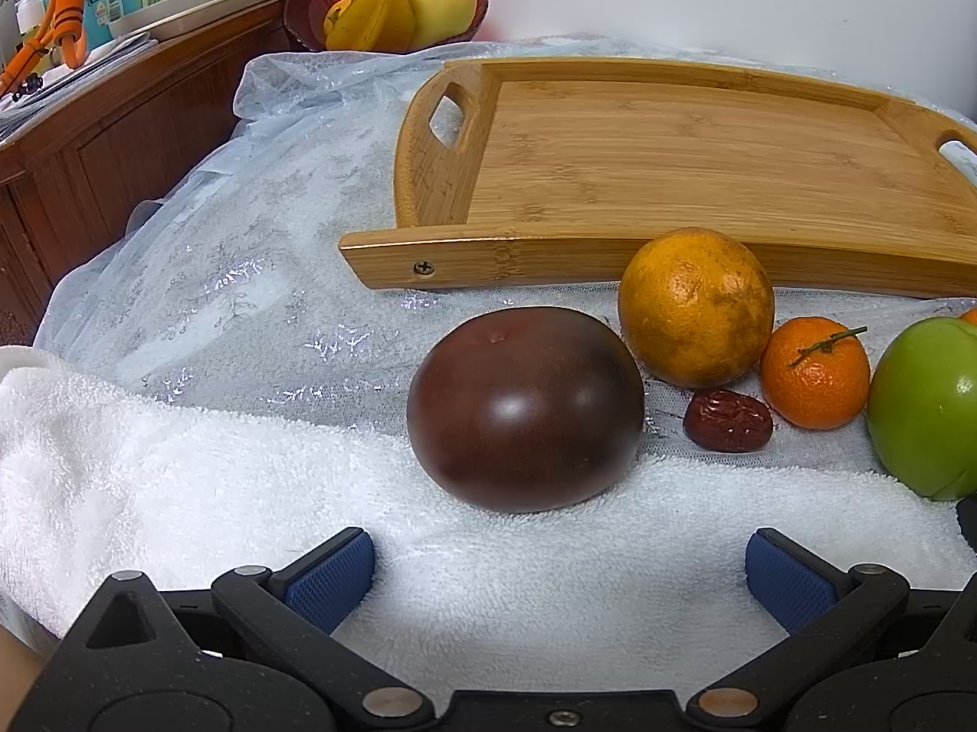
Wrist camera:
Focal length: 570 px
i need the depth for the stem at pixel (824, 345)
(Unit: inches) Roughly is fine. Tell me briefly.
7 inches, roughly.
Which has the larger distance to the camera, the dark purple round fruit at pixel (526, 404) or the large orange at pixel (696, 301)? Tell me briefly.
the large orange
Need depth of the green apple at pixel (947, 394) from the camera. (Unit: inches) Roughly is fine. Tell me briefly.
Around 6 inches.
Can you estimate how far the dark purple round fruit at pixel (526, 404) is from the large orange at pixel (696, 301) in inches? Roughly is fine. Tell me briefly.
~3 inches
